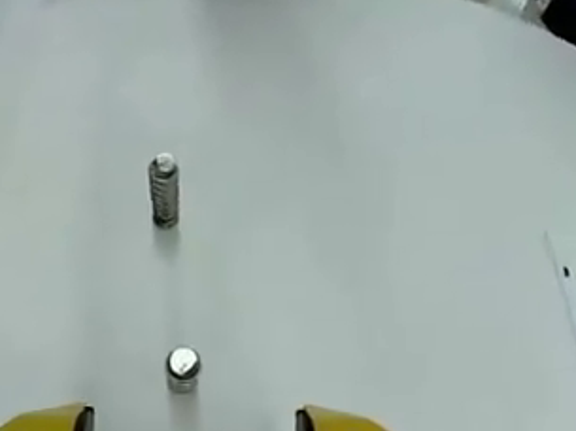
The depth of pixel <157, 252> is 0.229 m.
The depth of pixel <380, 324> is 0.243 m.
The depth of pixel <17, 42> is 0.301 m.
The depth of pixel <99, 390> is 0.179 m.
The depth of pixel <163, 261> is 0.227 m.
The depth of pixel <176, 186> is 0.205 m.
